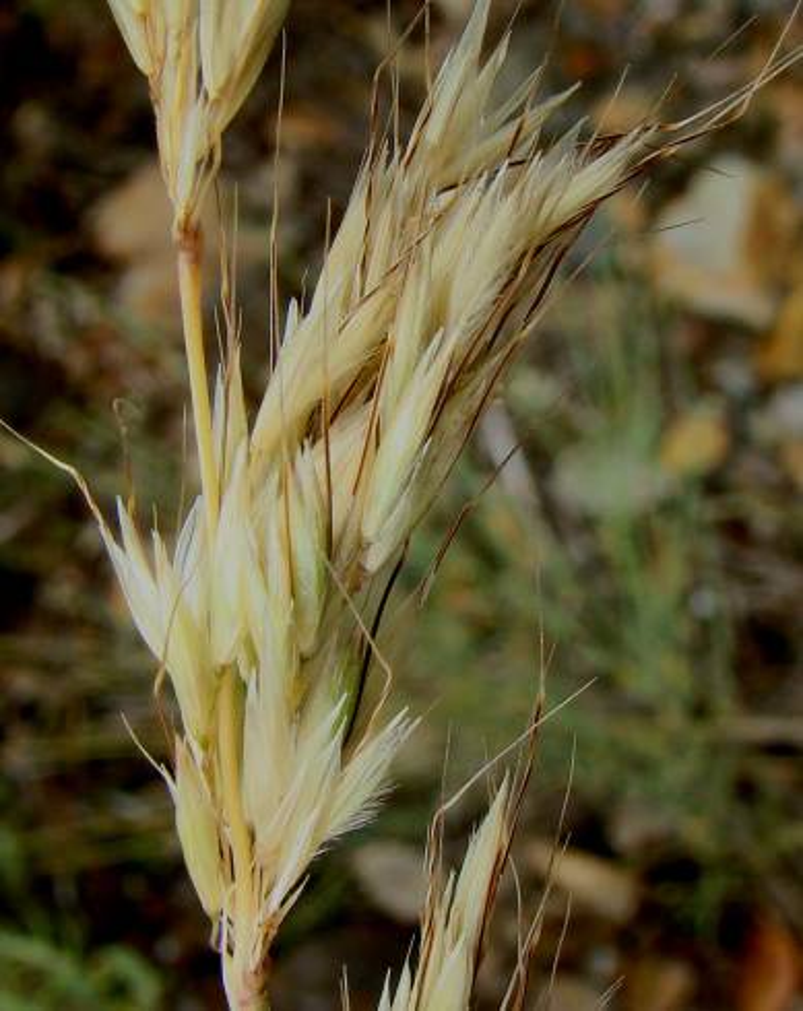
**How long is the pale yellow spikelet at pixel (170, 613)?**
1.3 cm.

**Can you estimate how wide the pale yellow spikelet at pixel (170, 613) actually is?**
0.3 cm.

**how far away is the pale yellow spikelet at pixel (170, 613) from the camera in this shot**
13.2 cm.

